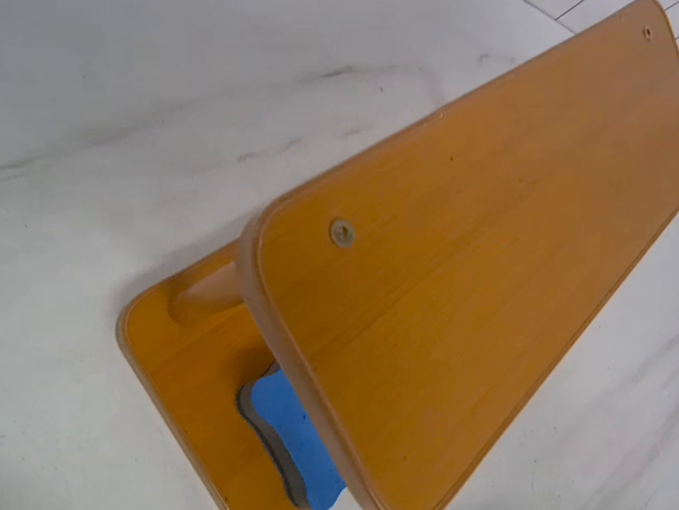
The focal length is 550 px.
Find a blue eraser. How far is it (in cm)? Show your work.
Position in the image: (272, 410)
Opposite edges: (255, 380), (328, 509)
Size in pixels = √((328 - 255)² + (509 - 380)²) = 148 px
Actual size ≈ 7.0 cm
Depth = focal length · actual size / size in pixels = 550 · 7.0 / 148 = 26.0 cm
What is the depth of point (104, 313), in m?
0.250
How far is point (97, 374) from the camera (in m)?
0.246
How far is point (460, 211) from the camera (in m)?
0.182
